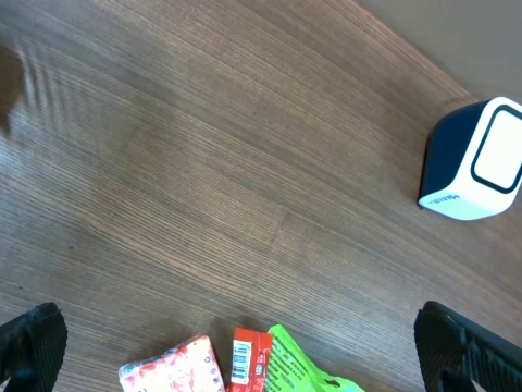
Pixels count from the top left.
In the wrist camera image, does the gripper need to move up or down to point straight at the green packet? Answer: Down
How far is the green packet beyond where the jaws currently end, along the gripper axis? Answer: 5.6 inches
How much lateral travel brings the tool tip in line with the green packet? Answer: Right: 1.8 inches
